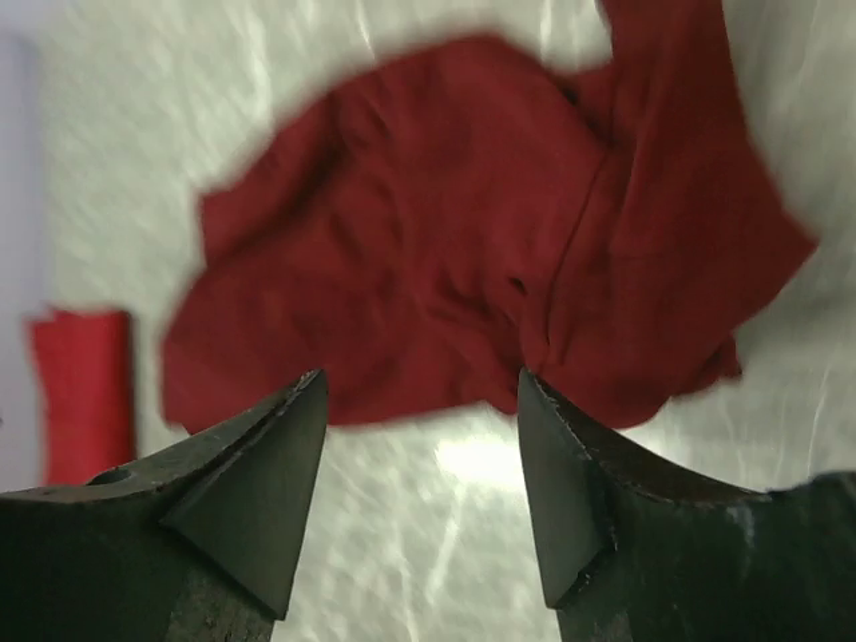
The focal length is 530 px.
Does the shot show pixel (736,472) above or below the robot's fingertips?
below
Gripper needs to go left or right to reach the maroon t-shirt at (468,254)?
right
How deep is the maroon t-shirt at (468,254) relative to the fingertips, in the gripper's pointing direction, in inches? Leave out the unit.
4.8
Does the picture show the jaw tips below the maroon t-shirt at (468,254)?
yes
